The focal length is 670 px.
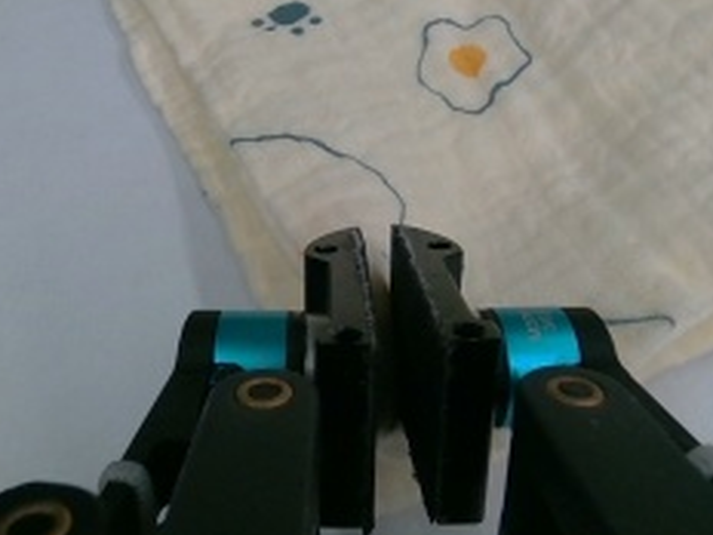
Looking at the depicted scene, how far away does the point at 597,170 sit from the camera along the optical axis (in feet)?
0.480

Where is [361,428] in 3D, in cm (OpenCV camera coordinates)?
(0.0, 1.9, 7.9)

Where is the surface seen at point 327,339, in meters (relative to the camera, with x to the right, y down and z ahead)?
(-0.004, 0.008, 0.078)

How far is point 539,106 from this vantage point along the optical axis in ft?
0.513

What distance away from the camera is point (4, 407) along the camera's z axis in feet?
0.426

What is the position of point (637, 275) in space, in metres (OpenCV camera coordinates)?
(0.054, 0.001, 0.134)

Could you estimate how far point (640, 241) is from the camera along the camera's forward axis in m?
0.138

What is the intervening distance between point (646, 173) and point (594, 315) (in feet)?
0.230

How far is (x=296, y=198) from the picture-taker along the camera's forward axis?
0.487 feet

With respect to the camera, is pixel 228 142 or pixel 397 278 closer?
pixel 397 278

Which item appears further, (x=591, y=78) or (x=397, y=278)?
(x=591, y=78)

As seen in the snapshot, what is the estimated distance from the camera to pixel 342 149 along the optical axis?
0.154 meters

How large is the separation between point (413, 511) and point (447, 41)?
112 mm

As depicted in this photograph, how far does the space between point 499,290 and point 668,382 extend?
34mm

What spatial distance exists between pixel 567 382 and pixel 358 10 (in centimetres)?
13.2

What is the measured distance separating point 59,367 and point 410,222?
0.079 m

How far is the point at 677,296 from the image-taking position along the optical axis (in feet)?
0.431

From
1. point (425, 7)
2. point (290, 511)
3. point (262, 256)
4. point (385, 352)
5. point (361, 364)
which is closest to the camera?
point (290, 511)

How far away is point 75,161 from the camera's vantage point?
15.9 centimetres

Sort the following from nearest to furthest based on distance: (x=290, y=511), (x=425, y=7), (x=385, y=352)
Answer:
1. (x=290, y=511)
2. (x=385, y=352)
3. (x=425, y=7)

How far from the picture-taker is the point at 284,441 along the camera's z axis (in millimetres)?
63

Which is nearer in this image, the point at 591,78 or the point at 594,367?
the point at 594,367
